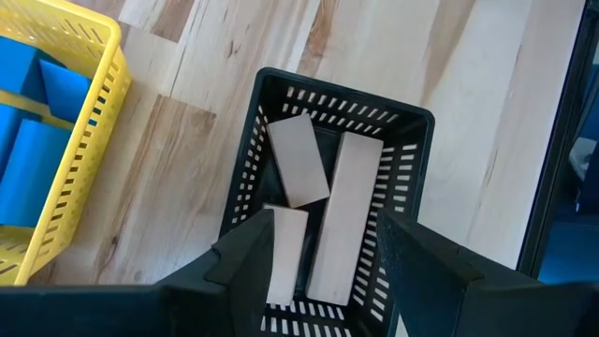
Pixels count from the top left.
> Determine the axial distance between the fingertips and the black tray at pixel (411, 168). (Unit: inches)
3.4 inches.
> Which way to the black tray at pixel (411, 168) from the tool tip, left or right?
Right.
